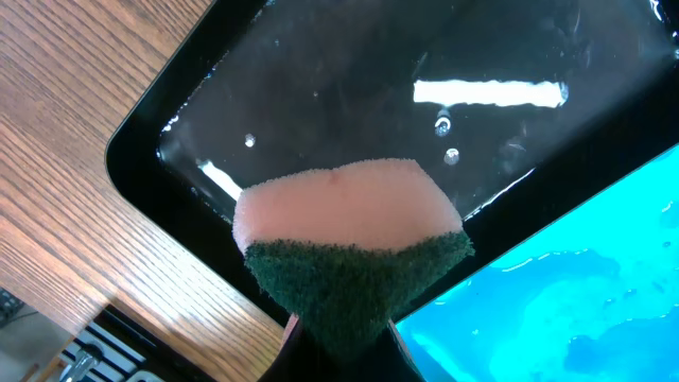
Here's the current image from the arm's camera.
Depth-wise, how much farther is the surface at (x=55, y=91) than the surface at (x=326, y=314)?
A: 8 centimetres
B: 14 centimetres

B

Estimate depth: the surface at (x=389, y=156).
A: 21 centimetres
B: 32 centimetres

A

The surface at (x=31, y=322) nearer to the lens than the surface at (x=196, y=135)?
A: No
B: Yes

A

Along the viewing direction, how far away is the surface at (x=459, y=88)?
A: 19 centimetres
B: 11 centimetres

A

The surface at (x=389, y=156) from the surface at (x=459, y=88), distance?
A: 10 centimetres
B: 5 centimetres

B

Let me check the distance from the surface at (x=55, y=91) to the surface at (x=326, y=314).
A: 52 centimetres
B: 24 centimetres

B

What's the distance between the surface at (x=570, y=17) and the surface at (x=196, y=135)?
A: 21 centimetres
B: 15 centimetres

A

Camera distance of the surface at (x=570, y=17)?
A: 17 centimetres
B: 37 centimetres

A

